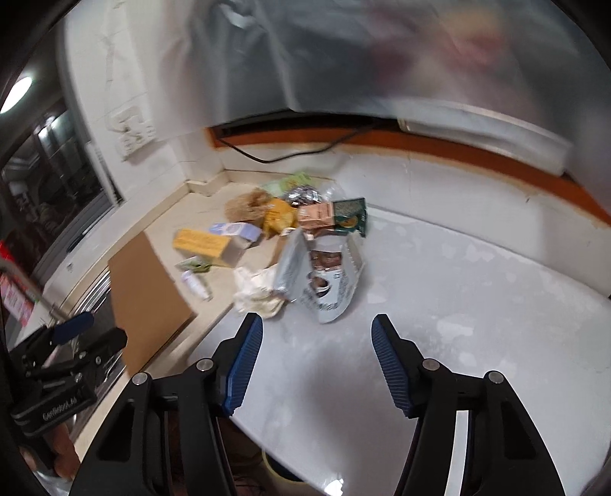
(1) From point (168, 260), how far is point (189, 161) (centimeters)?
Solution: 32.9
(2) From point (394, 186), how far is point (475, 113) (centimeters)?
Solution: 18.7
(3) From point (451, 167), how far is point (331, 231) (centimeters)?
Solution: 20.2
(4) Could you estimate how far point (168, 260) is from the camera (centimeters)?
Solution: 44.3
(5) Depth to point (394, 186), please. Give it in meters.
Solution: 0.345
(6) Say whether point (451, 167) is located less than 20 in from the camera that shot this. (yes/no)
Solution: yes
